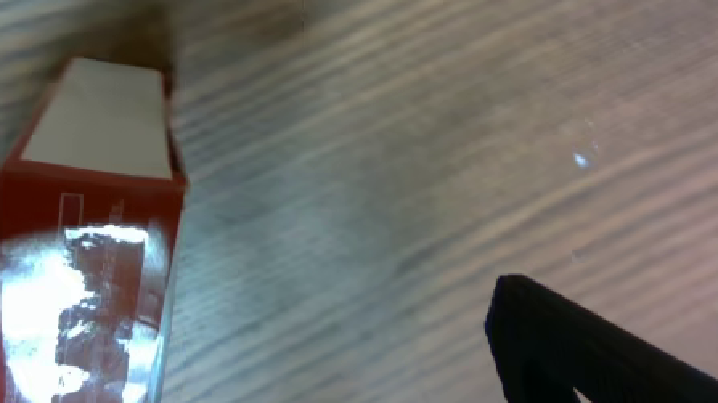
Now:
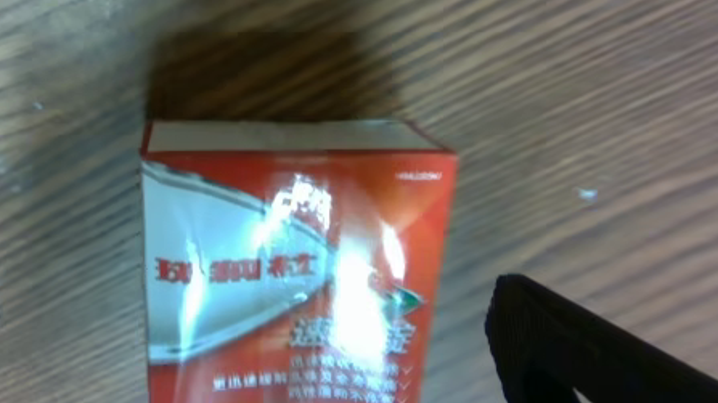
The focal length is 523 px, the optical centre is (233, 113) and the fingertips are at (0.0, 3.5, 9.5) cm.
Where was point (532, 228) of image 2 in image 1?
[532, 191]
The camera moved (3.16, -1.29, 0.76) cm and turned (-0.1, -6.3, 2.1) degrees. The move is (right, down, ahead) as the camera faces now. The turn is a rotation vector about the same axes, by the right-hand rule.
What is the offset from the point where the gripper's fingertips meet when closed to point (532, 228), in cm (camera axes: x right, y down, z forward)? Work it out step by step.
In image 1: (532, 191)
Lens distortion: small
With the camera's turn undone = (532, 191) rotated by (0.1, 6.3, -2.1) degrees = (617, 183)
Parallax in x = 617 − 532 = 85 px
Pixels from centre = 617 − 233 = 384 px
Depth = (focal length × move right − pixels from centre × move ahead) ÷ parallax = (523 × 3.16 − 384 × 0.76) ÷ 85 = (1652.68 − 291.84) ÷ 85 = 1360.84 ÷ 85 = 16.0 cm
Right of the camera ≈ 9.3 cm
Down from the camera ≈ 3.6 cm
From the fingertips = (right, down, depth) − fingertips = (9.3, 3.6, 16.0) − (0.0, 3.5, 9.5) = (9.3, 0.1, 6.5) cm
Between the fingers? no
